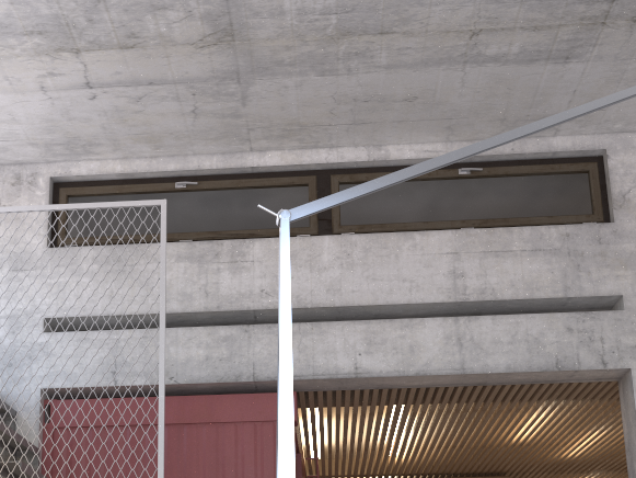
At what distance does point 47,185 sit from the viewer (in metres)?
7.69

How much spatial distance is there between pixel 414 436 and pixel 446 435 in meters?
0.29

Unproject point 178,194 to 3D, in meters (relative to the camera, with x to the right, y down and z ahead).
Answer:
(-1.10, -0.34, 7.74)

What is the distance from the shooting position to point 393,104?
7256 mm

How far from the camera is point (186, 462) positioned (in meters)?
6.86

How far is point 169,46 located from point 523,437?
497cm

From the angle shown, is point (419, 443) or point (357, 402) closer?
point (357, 402)

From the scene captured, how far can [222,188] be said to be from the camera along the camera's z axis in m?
7.73

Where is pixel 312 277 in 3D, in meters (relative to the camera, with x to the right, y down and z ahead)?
(-0.04, 0.30, 7.31)

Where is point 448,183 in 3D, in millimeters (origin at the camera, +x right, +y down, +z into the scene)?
(1005, -409, 7729)

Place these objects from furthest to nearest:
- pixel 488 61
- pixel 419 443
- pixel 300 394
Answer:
pixel 419 443 > pixel 300 394 > pixel 488 61

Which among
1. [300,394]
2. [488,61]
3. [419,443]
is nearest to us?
[488,61]

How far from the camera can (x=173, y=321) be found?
7398 millimetres

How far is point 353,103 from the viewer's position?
284 inches

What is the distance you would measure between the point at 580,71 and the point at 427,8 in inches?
53.1

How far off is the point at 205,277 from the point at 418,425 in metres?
2.47

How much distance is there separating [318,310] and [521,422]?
95.0 inches

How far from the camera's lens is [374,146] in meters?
7.76

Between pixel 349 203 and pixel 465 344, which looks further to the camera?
pixel 349 203

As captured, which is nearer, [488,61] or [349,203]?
[488,61]

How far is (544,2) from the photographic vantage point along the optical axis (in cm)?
632

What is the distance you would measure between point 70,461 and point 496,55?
4.11 metres

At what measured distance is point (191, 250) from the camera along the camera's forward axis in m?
7.43
